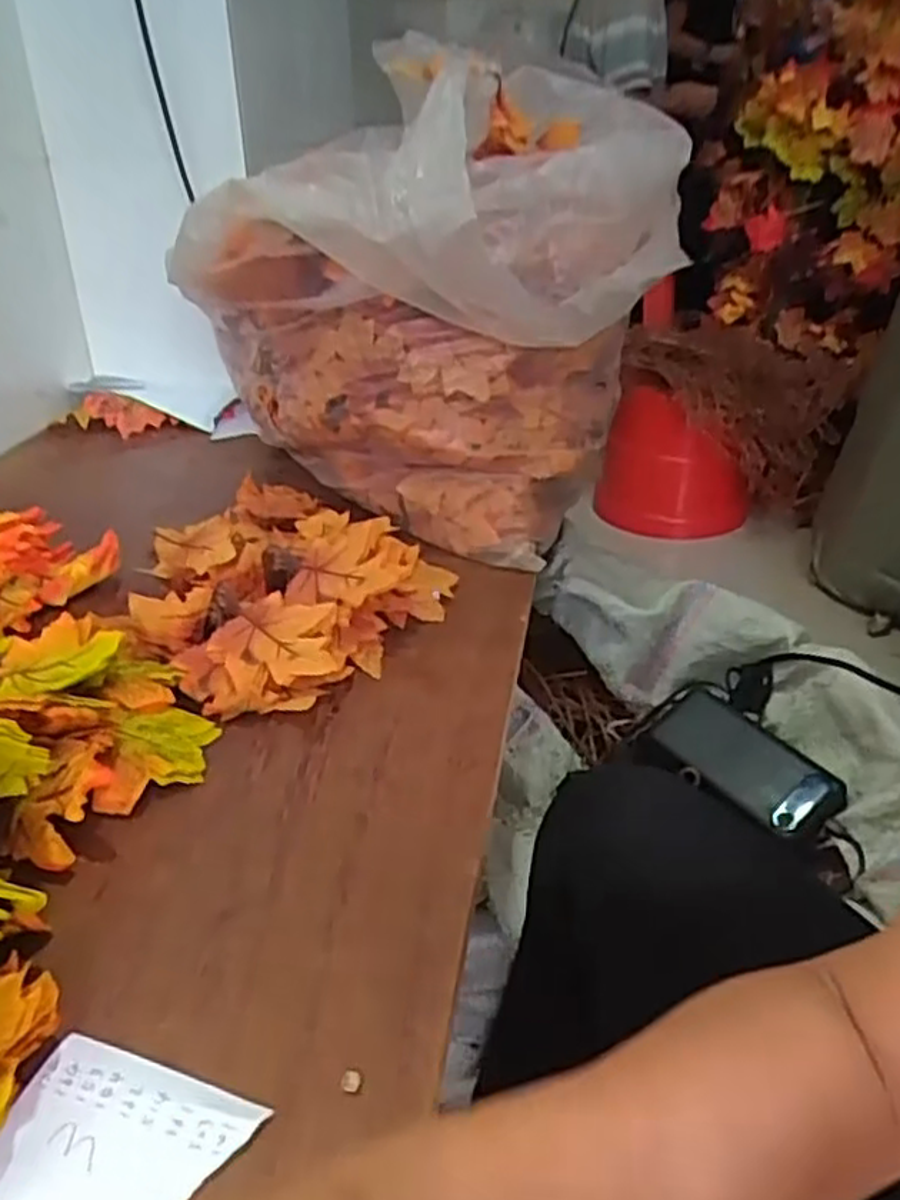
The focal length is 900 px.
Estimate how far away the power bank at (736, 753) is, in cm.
74.2
